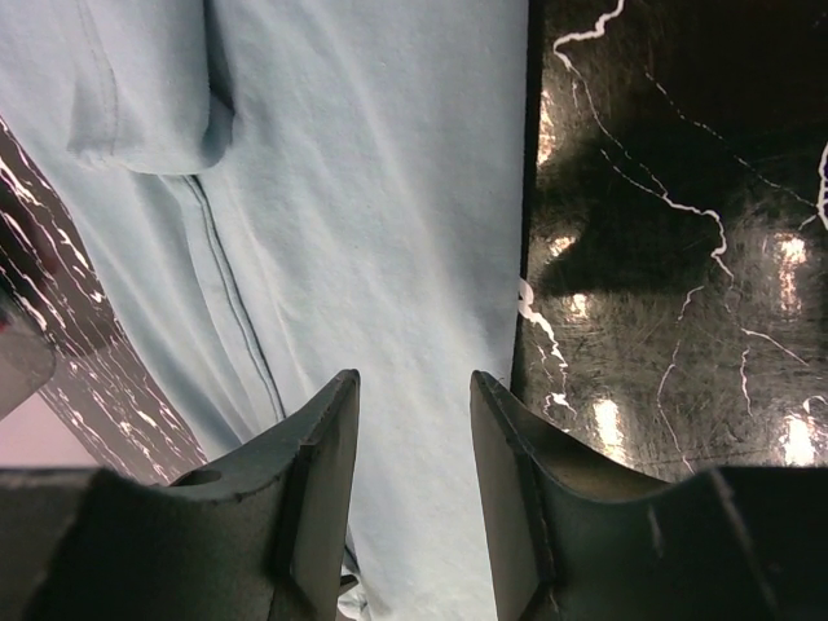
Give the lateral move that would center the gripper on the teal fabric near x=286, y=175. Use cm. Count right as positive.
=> -4.3
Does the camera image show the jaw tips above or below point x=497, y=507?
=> above
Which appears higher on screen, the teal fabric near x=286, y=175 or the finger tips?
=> the teal fabric near x=286, y=175
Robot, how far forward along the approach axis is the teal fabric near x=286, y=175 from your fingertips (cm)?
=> 6.7
